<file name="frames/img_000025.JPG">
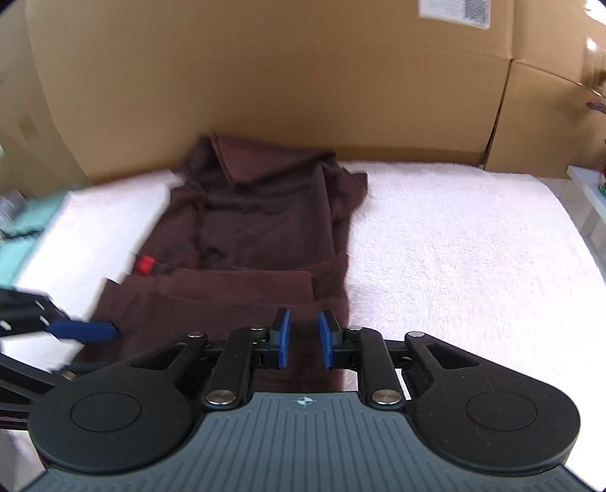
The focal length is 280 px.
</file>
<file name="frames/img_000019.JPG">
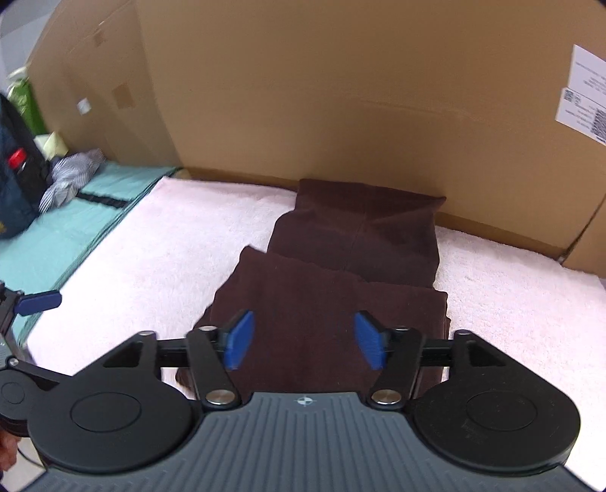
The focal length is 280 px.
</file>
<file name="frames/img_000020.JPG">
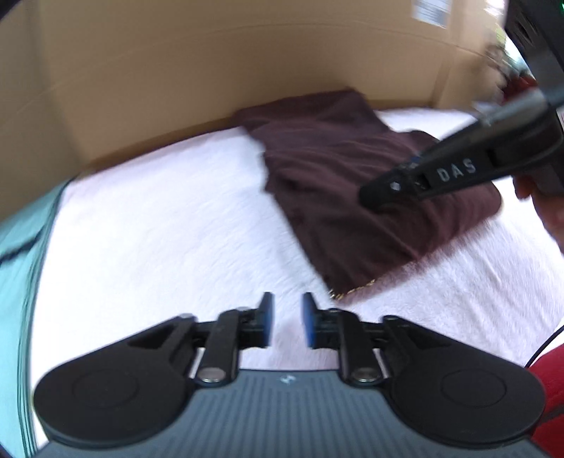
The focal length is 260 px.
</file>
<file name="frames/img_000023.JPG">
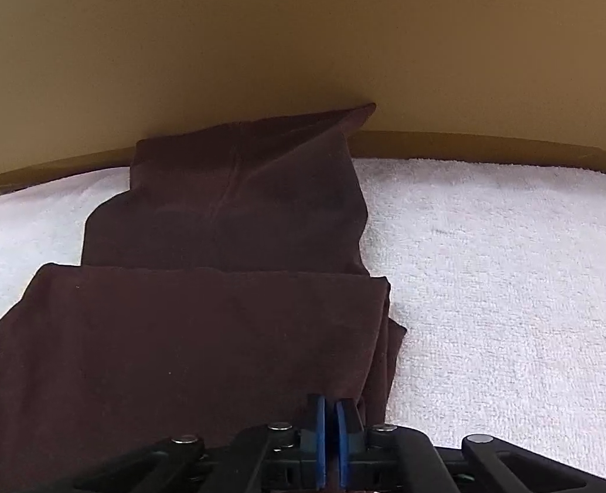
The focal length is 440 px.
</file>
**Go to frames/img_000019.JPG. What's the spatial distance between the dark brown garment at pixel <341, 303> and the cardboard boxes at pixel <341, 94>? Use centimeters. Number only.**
19.4

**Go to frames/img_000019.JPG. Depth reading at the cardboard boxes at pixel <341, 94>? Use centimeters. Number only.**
24.0

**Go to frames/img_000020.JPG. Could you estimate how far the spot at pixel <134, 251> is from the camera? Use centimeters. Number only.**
21.8

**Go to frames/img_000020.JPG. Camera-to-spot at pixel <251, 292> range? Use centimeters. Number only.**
18.9

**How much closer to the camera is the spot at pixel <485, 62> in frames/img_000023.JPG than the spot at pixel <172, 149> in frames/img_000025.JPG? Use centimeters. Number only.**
11.7

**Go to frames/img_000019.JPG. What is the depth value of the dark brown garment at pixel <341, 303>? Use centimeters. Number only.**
24.0

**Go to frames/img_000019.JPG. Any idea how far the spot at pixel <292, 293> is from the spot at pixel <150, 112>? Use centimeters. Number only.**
31.8

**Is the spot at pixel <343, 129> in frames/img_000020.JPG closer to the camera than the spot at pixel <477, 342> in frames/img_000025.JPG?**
no

